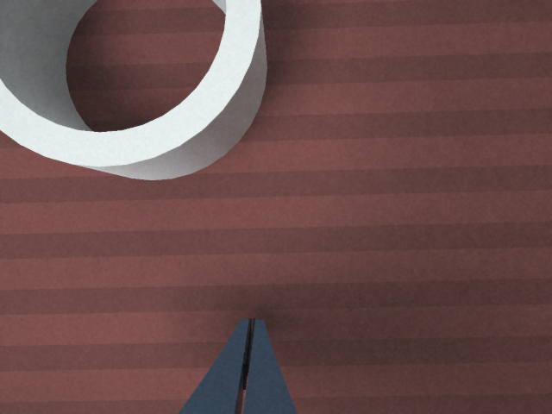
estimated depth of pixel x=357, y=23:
0.167 m
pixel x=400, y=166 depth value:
0.165 m
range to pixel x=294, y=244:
0.165 m
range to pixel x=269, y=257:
0.165 m
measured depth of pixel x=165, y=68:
0.168 m
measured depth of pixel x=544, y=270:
0.163 m
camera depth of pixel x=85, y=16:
0.169 m
